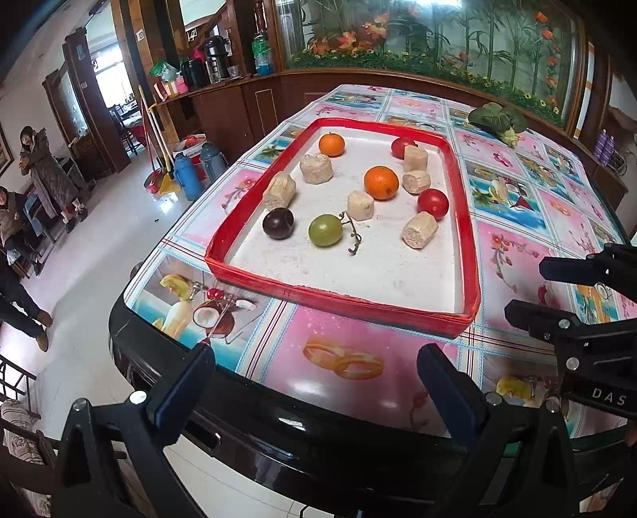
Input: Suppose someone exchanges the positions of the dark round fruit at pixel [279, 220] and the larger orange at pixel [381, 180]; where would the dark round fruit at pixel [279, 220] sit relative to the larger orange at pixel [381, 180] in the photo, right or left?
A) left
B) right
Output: B) right
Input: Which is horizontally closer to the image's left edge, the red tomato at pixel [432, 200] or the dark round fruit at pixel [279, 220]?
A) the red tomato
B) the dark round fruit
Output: B) the dark round fruit
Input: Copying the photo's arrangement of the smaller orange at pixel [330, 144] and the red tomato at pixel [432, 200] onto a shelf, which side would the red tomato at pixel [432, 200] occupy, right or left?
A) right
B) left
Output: A) right
